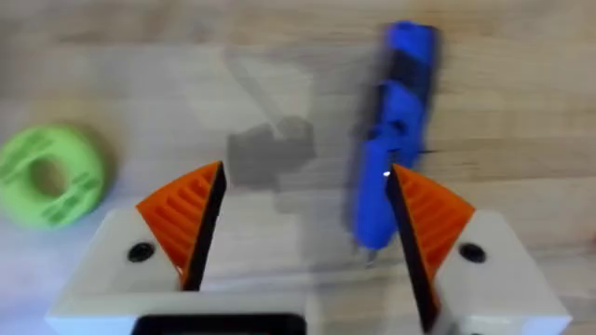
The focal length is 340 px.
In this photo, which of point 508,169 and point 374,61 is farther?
point 508,169

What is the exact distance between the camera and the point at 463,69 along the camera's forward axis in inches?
13.17

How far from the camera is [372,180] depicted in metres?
0.307

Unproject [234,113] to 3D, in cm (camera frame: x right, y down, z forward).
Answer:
(-6.4, -4.5, 32.0)

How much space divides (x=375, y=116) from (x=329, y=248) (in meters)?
0.144

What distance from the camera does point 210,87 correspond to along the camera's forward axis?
31.4 centimetres

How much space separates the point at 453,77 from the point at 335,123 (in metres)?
0.125

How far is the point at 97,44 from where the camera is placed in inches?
11.72

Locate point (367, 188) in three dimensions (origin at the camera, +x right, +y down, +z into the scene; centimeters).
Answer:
(6.0, 2.4, 31.1)

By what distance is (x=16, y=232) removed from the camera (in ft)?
1.041

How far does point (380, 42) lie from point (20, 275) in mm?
408

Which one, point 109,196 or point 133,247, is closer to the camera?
point 133,247

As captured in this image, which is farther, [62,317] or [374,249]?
[374,249]

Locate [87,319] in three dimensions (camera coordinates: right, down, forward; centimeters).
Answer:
(-6.1, 4.5, 9.6)

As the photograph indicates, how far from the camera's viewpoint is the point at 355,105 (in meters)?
0.330

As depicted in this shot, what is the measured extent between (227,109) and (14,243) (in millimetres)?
236

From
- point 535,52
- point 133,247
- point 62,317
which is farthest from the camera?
point 535,52

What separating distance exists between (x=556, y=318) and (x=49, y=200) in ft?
1.176

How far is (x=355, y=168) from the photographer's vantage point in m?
0.341

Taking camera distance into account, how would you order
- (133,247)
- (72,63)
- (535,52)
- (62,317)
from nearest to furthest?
(62,317), (133,247), (72,63), (535,52)

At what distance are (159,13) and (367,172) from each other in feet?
0.762

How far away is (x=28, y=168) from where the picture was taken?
29.2 centimetres

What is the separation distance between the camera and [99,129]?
12.20 inches
